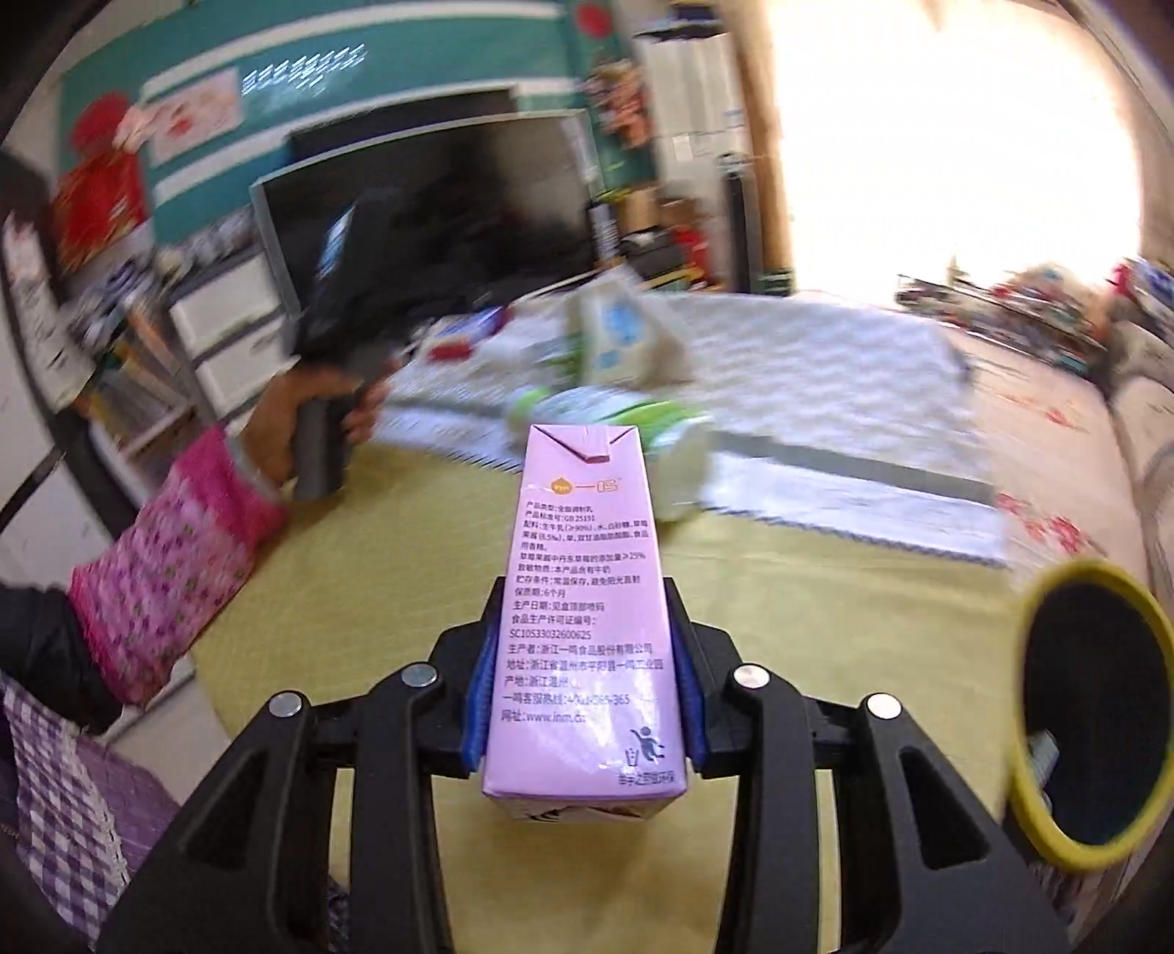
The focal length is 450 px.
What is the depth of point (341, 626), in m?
0.21
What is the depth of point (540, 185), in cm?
166.3
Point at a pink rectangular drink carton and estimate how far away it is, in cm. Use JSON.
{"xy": [585, 730], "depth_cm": 7.5}
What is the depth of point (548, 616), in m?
0.10
